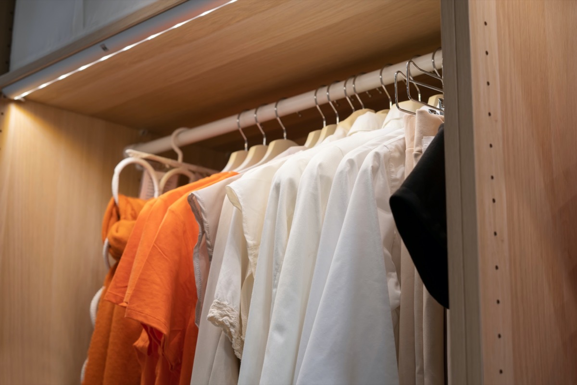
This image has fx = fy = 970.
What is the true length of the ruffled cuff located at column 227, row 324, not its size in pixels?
12 centimetres
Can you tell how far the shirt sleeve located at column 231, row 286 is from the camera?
190 centimetres
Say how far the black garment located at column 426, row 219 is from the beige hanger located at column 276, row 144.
83 centimetres
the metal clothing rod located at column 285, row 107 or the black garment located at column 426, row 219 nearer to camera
the black garment
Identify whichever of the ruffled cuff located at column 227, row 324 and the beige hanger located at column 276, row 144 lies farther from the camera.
the beige hanger
